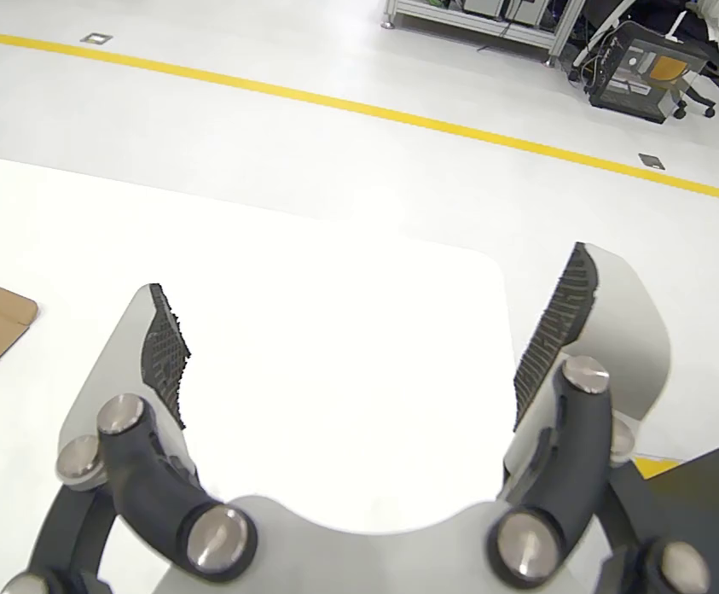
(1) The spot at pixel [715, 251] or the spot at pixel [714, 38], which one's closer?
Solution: spot at pixel [715, 251]
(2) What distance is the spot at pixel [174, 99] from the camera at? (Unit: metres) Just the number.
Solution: 1.76
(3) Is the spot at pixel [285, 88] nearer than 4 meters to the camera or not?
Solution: yes
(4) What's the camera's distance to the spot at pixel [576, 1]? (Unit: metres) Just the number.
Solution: 2.24
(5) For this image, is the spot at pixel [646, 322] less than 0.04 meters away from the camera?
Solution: no
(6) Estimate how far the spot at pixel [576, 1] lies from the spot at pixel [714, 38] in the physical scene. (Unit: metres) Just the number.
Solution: 0.84
